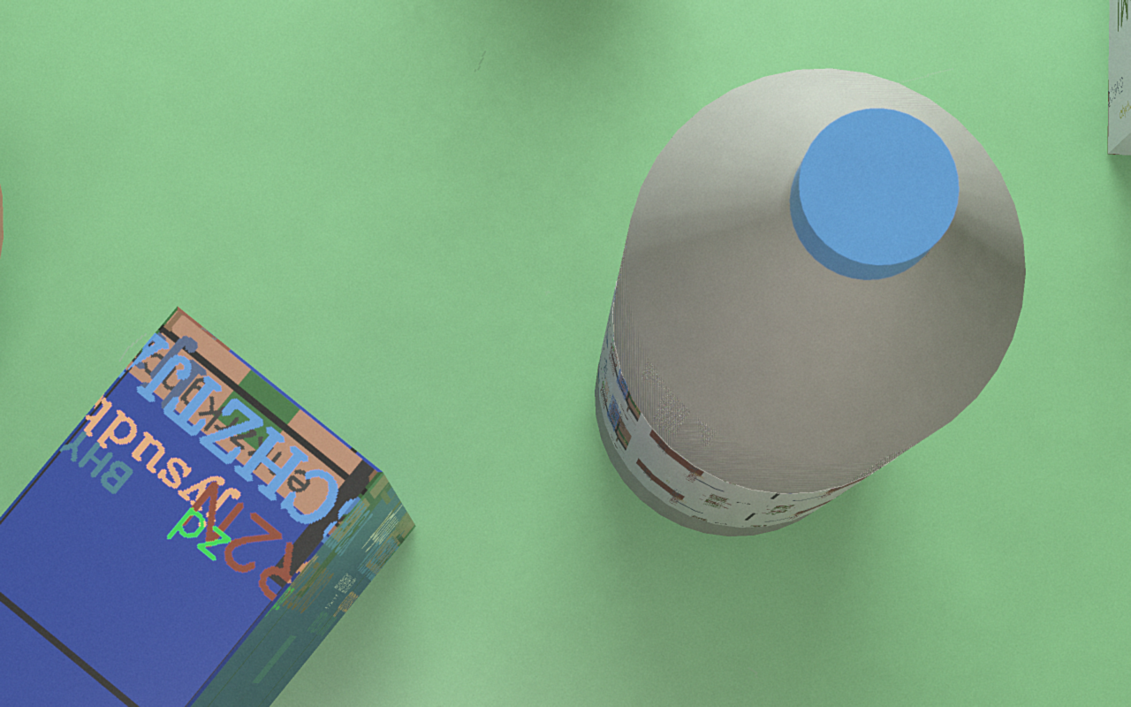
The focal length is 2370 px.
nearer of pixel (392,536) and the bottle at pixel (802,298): bottle at pixel (802,298)
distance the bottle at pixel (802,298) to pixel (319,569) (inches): 6.9
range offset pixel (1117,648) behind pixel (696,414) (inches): 8.8
